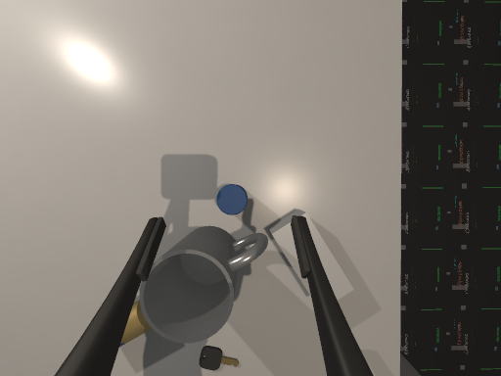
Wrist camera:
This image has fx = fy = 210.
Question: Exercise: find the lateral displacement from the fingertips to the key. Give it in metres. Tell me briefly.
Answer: Roughly 0.03 m to the left for the key.

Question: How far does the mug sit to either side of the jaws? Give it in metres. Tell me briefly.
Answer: Around 0.05 m to the left.

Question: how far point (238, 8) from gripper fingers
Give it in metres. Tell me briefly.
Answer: 0.26 m from the fingertips.

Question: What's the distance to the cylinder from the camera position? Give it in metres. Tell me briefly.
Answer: The cylinder sits about 0.21 m away.

